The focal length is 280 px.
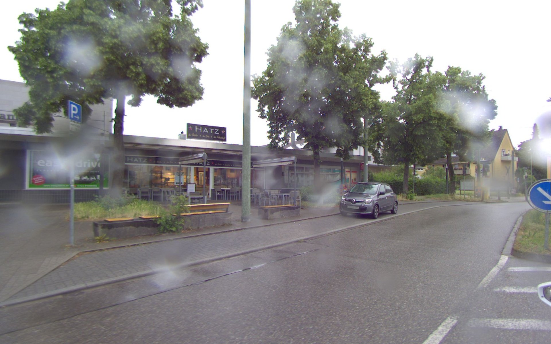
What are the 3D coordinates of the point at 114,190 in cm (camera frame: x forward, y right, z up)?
(1245, -718, -70)

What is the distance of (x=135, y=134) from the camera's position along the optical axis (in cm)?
1684

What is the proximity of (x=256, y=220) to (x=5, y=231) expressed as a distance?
709cm

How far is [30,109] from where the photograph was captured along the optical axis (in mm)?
11501

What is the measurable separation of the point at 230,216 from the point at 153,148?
37.8ft

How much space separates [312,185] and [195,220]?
11146 mm

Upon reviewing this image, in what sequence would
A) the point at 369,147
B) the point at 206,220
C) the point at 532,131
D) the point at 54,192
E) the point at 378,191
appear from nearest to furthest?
the point at 206,220 → the point at 378,191 → the point at 54,192 → the point at 369,147 → the point at 532,131

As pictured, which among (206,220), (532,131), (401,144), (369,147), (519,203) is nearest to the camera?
(519,203)

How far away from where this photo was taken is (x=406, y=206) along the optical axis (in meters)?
16.4

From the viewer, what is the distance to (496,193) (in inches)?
252

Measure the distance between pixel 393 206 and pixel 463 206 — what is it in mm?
7659

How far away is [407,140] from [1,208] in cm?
2486

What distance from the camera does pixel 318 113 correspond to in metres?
18.1

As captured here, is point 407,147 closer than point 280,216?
No

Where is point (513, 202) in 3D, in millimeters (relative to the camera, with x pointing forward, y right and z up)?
(6219, 5191, -604)

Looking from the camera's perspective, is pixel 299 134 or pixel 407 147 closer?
pixel 299 134

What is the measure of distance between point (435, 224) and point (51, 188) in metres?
19.3

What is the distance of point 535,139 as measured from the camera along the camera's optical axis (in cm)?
7835

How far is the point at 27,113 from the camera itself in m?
11.6

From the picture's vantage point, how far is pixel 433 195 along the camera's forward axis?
27.4m

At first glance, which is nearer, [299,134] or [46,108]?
[46,108]

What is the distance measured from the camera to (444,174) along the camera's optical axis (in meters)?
31.5

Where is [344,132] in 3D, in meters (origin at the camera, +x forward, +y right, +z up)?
(18.80, 4.44, 2.63)
